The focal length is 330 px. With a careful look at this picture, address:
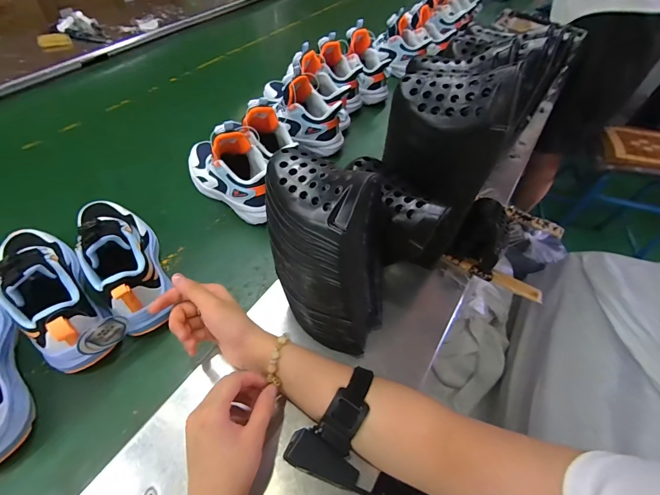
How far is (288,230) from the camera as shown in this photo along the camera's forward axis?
0.319 metres

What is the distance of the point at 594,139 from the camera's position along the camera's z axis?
1072 millimetres

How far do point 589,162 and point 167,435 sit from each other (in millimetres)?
1455

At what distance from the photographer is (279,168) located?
32.3 cm

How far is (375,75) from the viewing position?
76.1cm

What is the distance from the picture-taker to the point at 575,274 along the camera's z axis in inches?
35.61

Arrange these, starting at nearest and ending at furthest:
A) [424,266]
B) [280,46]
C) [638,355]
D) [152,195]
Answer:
[424,266]
[152,195]
[638,355]
[280,46]

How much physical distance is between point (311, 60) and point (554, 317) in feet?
2.744

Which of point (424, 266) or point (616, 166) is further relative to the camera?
point (616, 166)

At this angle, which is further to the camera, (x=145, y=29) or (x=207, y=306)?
(x=145, y=29)

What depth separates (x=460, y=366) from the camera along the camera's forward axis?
90.7 cm

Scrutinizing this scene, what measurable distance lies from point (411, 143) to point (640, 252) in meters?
1.619

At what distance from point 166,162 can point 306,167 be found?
1.557 ft

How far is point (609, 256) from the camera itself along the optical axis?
0.915 meters

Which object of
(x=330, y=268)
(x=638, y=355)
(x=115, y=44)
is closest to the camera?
(x=330, y=268)

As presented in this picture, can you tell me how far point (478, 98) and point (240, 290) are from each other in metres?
0.391

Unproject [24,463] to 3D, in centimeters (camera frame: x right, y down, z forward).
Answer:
(-33.2, 23.5, 36.2)

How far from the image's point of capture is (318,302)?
360 millimetres

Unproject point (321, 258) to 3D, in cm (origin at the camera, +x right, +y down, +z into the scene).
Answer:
(-0.8, 1.0, 31.6)

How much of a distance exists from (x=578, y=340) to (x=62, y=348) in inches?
38.00

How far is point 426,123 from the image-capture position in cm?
35.0

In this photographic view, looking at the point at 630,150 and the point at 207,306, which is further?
the point at 630,150

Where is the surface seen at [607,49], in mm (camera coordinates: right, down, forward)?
(715, -510, 859)
